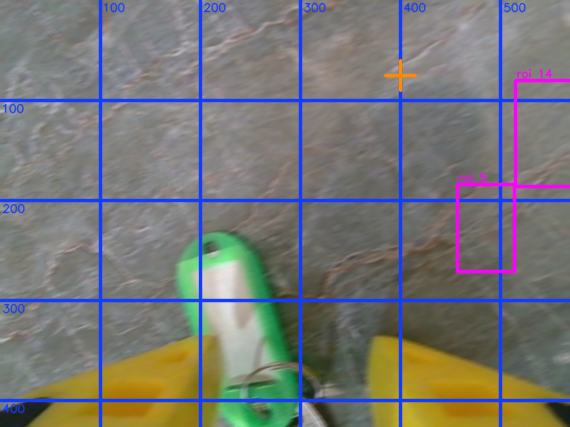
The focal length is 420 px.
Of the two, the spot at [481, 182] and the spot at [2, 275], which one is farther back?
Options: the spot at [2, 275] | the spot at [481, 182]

the spot at [2, 275]

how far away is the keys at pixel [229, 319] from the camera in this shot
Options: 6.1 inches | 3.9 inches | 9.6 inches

3.9 inches

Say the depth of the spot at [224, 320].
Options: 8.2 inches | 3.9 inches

3.9 inches

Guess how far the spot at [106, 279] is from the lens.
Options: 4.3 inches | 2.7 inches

4.3 inches

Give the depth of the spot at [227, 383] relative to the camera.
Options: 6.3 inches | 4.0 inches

4.0 inches

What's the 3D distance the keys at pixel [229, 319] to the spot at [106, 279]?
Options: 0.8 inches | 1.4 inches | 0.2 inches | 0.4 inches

1.4 inches

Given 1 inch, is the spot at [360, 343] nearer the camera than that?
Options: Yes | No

No

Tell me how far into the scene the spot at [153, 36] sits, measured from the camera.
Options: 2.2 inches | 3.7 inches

3.7 inches

